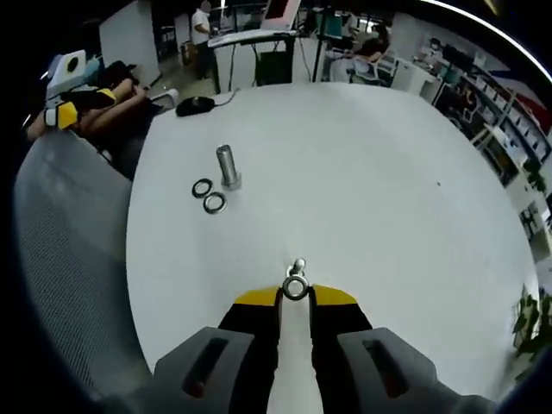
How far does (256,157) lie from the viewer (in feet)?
0.977

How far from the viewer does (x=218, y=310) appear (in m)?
0.171

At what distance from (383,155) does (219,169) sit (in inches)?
12.26

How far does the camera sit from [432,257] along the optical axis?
21.4 cm

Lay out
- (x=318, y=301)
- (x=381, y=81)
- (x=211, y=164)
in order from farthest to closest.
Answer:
(x=381, y=81) > (x=211, y=164) > (x=318, y=301)

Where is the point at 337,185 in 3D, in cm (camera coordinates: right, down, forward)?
(7.7, -3.3, 27.5)

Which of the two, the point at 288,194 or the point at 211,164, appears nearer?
the point at 288,194

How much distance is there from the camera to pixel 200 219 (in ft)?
0.757

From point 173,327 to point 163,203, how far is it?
183 millimetres

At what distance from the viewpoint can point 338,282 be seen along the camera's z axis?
19.6 cm

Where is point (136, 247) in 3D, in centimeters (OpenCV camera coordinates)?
(-22.5, 6.1, 19.8)

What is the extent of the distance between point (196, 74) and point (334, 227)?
398.5 cm

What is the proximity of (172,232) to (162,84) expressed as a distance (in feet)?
14.165

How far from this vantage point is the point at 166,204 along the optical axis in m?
0.240

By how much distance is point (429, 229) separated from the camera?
24.0 cm

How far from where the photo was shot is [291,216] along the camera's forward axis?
0.790ft

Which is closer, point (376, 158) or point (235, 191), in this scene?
point (235, 191)

